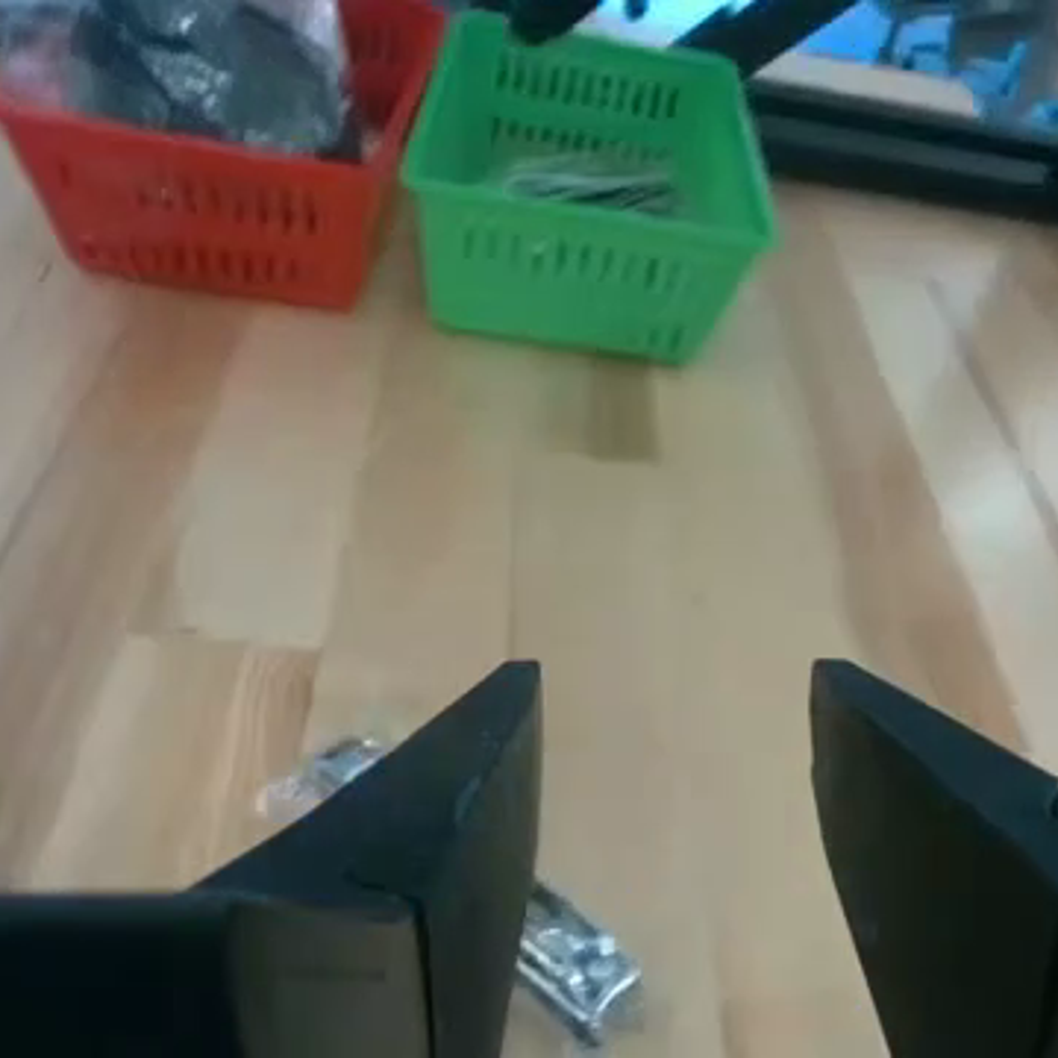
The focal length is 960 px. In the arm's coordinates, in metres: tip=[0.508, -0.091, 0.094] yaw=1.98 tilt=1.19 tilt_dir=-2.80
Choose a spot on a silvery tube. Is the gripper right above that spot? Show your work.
Silvery tube: pixel (574, 965)
Spot straight below the gripper: (574, 1028)
Error right in the picture ≈ 0.000 m
Error up in the picture ≈ 0.012 m
Picture right, in the arm's axes = (cos(yaw), sin(yaw)) = (cos(1.98), sin(1.98)) = (-0.398, 0.917)
Picture up, in the arm's axes = (-sin(yaw), cos(yaw)) = (-0.917, -0.398)
Move = error right * picture right + error up * picture up = 0.000 * (-0.398, 0.917) + 0.012 * (-0.917, -0.398) = (-0.011, -0.005) m
Target = tip + move = (0.508, -0.091) + (-0.011, -0.005) = (0.497, -0.096) m
Distance to move = sqrt((-0.011)^2 + (-0.005)^2) = 0.012 m
Lined up (within 0.02 m)? 0.012 < 0.02, so yes
